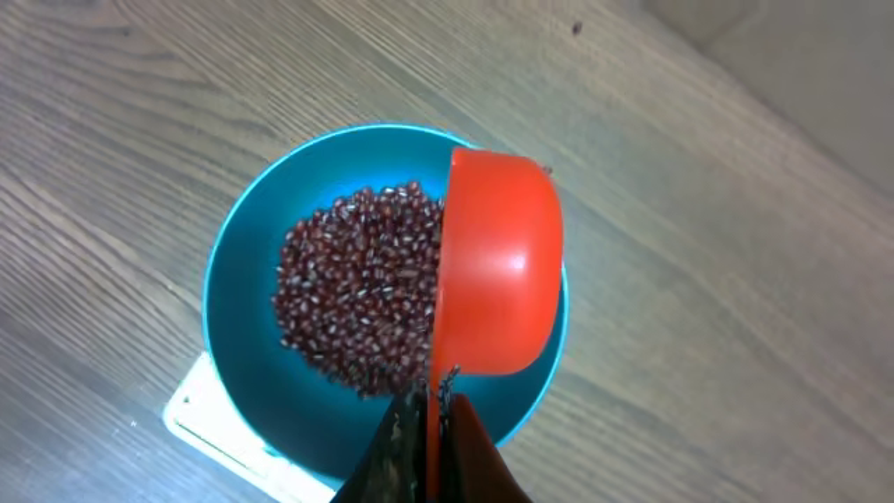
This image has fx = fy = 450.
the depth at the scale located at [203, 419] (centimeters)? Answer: 27.3 centimeters
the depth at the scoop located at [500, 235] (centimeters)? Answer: 10.2 centimeters
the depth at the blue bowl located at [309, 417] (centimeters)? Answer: 23.2 centimeters
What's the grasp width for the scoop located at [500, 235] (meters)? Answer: 0.029 meters
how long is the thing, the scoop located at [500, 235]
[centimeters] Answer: 5.4 centimeters
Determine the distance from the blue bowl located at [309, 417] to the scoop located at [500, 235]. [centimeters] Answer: 17.7 centimeters
